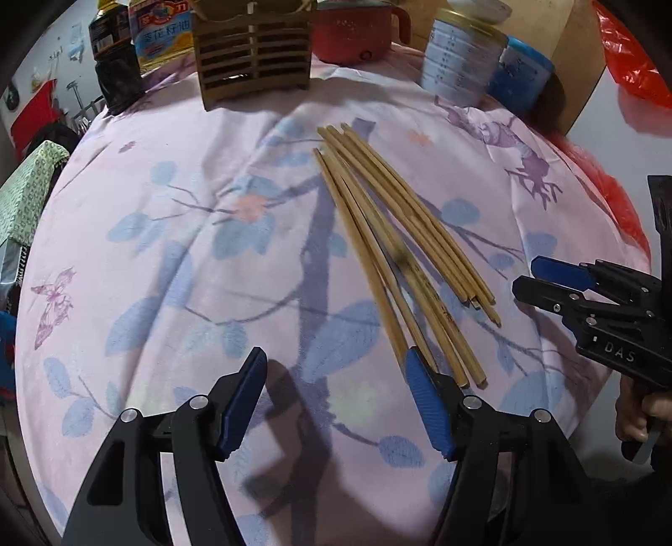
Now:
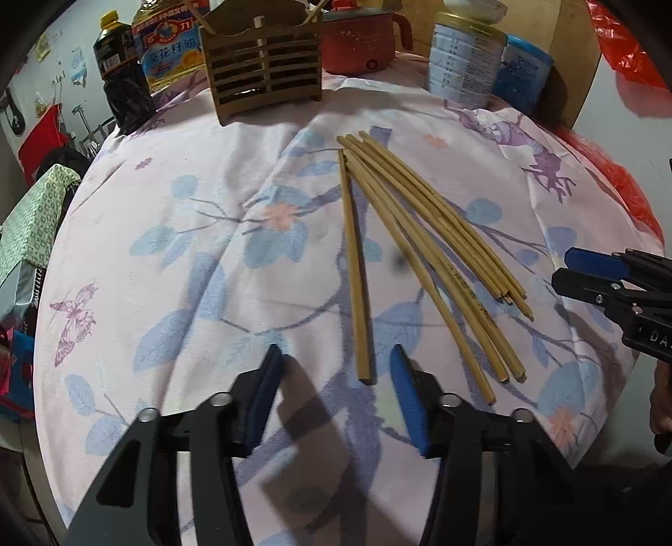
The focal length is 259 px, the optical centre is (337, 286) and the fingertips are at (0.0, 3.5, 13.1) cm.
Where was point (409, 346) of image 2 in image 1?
[366, 345]
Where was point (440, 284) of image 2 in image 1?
[404, 283]
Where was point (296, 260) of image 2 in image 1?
[262, 252]
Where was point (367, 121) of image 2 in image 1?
[352, 113]
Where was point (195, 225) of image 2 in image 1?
[170, 213]
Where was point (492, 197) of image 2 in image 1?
[471, 198]
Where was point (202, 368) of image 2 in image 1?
[166, 354]
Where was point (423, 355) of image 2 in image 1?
[380, 355]
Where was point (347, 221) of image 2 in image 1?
[317, 214]
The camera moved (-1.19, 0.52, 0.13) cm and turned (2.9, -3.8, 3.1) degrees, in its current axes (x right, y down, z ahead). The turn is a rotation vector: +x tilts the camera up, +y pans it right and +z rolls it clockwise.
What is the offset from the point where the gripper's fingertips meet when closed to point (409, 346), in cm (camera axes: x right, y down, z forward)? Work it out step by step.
Match in image 1: (366, 345)
Lens distortion: too large to triangulate
Depth by eye: about 13.1 cm
Right of the camera: about 3.8 cm
Down from the camera: about 3.2 cm
From the fingertips = (right, down, depth) - fingertips = (3.8, 3.2, 13.1) - (0.0, 3.5, 13.1) = (3.8, -0.3, 0.0) cm
Between the fingers? maybe
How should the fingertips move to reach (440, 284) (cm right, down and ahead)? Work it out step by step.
Match in image 1: (404, 283)
Lens distortion: too large to triangulate
Depth by eye: about 15.1 cm
Right of the camera: about 6.3 cm
Down from the camera: about -0.1 cm
From the fingertips = (right, down, depth) - fingertips = (6.3, -0.1, 15.1) - (0.0, 3.5, 13.1) = (6.3, -3.6, 2.0) cm
Between the fingers? no
